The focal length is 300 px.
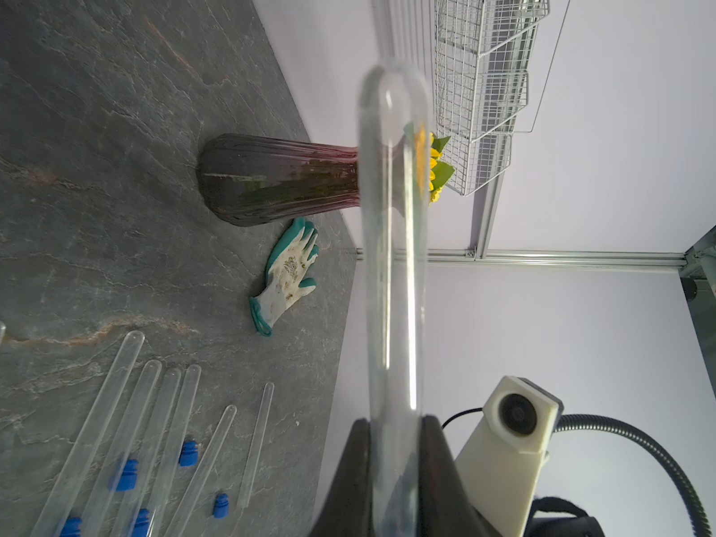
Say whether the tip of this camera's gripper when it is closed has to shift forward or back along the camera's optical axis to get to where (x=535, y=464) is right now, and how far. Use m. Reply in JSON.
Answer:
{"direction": "forward", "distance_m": 0.048}

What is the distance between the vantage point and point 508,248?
0.849 m

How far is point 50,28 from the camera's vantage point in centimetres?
22.5

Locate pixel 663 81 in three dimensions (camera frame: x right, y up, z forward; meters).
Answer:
(0.476, 0.272, 0.419)

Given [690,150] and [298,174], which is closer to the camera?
[298,174]

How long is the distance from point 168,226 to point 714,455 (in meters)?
1.108

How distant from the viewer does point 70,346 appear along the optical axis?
0.242 meters

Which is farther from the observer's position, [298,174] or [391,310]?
[298,174]

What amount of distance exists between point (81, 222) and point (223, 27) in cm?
27.7

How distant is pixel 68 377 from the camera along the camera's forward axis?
242 mm

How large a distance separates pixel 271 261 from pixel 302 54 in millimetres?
328

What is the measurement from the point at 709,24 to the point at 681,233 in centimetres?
53.7

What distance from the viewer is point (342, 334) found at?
830mm

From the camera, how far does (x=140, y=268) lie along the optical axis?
29.0cm

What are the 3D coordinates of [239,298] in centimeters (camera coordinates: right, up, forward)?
(-15.4, -3.7, 41.7)

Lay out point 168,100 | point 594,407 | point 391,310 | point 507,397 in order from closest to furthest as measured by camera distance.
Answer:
point 391,310
point 507,397
point 168,100
point 594,407

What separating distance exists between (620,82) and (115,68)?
2.114 feet

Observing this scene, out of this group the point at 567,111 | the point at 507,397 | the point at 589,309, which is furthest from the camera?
the point at 589,309

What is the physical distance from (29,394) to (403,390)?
0.276 m

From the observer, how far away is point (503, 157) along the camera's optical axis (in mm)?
574

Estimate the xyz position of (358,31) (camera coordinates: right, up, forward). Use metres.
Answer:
(0.003, 0.349, 0.473)

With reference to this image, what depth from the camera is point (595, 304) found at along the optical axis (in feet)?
2.567

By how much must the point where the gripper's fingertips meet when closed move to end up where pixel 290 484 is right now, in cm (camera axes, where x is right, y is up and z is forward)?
(-13.0, -31.9, 47.3)

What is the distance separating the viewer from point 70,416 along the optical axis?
0.243m

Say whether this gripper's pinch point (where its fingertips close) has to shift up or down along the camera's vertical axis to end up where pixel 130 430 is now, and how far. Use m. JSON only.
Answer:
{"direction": "down", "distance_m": 0.082}

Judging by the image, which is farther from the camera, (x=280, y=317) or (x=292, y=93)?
(x=292, y=93)

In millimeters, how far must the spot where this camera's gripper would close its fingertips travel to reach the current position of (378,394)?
35
